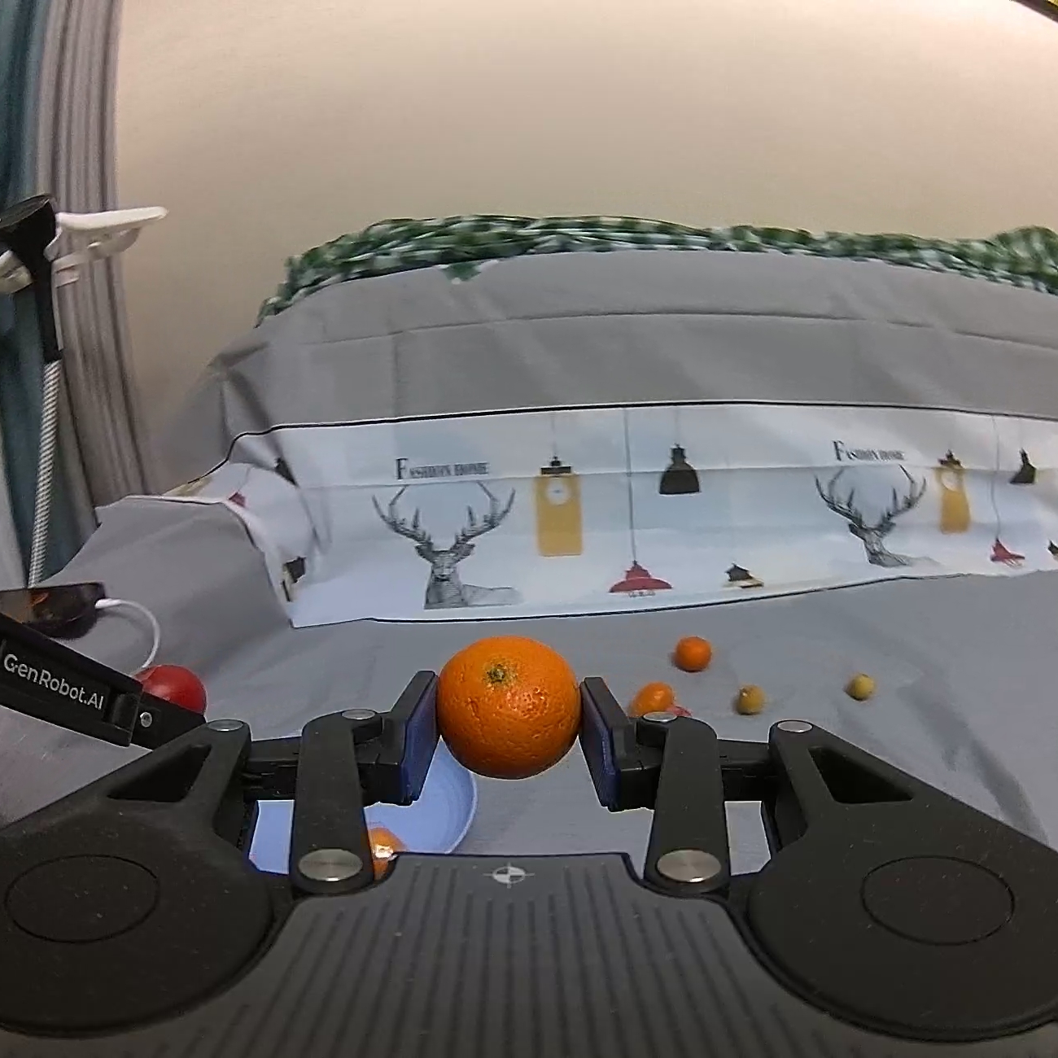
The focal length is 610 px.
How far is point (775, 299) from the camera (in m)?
0.752
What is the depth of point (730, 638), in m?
0.643
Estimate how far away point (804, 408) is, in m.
0.767
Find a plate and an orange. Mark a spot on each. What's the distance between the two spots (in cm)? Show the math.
Plate: at (433, 824), depth ≈ 42.5 cm
Orange: at (505, 696), depth ≈ 11.9 cm
Difference in the image plane ≈ 19.0 cm
Depth difference = 42.5 − 11.9 = 30.6 cm
Straight-line distance = √(difference in the image plane² + depth difference²) = √(19.0² + 30.6²) = 36.0 cm
